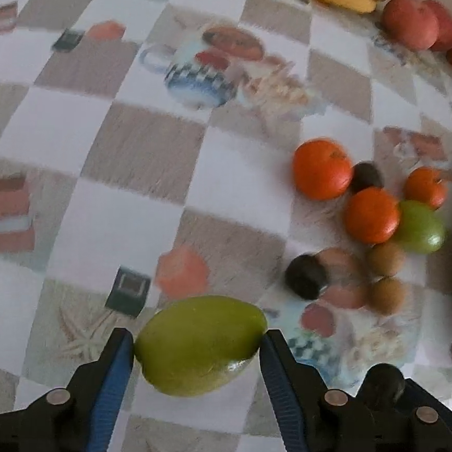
Q1. To check whether a tray fits between them, you run a ruler from the orange at 322,167 toward the green fruit at 200,341. Which way in the picture does it point, right or left?
A1. left

Q2. By the rule that equal-sized things look smaller with distance, which of two equal-sized objects at these positions would seem largest, the green fruit at 200,341 or the orange at 322,167?
A2. the green fruit

Q3. Is there more horizontal room between the orange at 322,167 and the right edge of the photo than between it and the left edge?
A3. no

